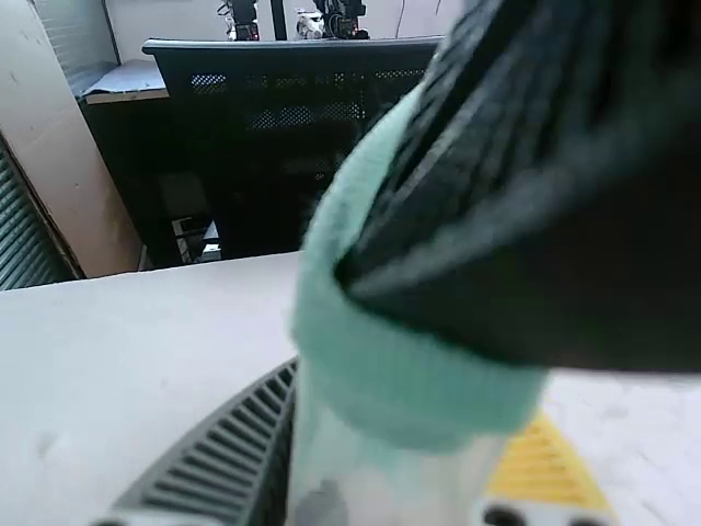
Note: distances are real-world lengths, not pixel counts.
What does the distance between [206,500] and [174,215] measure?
155.2cm

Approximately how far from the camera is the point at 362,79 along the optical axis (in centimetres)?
47.9

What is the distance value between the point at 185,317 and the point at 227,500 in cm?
34.0

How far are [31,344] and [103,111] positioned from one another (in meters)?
1.08

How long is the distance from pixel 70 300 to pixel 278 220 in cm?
26.1

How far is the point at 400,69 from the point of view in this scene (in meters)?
0.48

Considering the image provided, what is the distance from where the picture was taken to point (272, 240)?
646mm

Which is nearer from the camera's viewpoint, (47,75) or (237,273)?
(237,273)

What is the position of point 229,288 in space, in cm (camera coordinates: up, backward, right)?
(-2.1, -43.2, -10.6)

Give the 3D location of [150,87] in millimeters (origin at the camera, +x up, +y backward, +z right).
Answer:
(434, -1216, -491)

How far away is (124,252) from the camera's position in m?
1.14

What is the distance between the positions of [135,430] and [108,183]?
1.00 m

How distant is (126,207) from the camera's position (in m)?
1.23

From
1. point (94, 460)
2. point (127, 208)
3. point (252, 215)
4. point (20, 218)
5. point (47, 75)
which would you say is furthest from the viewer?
point (127, 208)

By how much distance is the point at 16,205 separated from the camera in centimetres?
82.7

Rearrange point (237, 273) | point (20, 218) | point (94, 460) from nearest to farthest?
point (94, 460)
point (237, 273)
point (20, 218)

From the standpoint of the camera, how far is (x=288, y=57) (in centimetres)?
45.1

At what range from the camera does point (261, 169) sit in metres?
0.56

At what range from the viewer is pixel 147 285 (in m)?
0.44

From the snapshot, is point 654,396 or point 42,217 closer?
point 654,396

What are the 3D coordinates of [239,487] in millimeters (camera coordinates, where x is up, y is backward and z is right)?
(-37, -82, -19)

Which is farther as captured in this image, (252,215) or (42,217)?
(42,217)

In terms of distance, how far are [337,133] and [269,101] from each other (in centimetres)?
7.9
